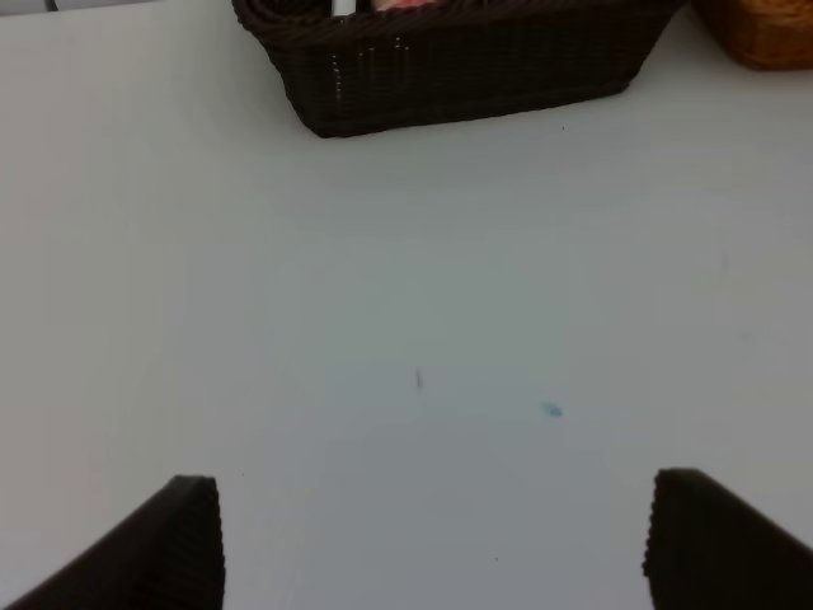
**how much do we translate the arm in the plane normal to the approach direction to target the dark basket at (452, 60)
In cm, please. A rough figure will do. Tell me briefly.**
Roughly 2 cm right and 3 cm up.

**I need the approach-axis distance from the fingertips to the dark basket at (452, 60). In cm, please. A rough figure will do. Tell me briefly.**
41 cm more.

